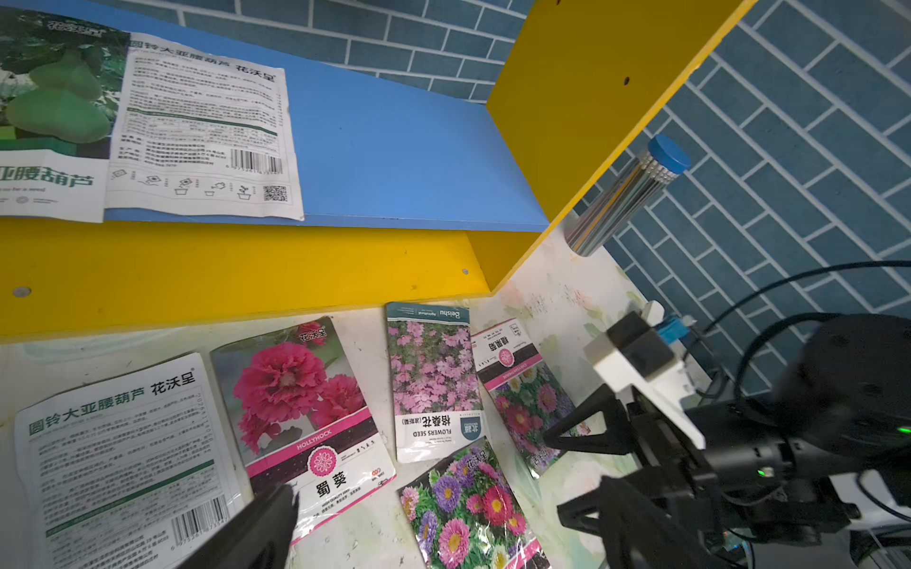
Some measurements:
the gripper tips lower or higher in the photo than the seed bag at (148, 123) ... Lower
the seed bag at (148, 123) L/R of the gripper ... Left
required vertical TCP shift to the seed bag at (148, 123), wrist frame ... Up by 9.4 centimeters
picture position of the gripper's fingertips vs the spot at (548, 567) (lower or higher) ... Higher
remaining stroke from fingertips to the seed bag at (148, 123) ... 18.6 centimeters
